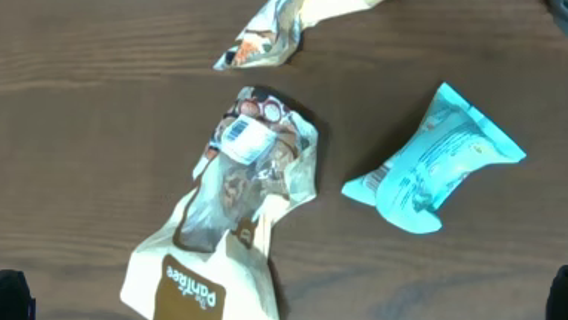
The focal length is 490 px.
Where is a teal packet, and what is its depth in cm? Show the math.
Pixel: (458, 142)
Opposite edges: (387, 219), (485, 118)
Span in pixels = √((485 - 387)² + (219 - 118)²) = 141 px
True span ≈ 11.4 cm
Distance = focal length × true span / span in pixels = 490 × 11.4 / 141 = 39.6 cm
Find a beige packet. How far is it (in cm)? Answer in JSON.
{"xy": [198, 282], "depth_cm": 37.7}
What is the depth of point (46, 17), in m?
0.584
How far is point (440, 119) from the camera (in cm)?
37.6
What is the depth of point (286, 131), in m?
0.414
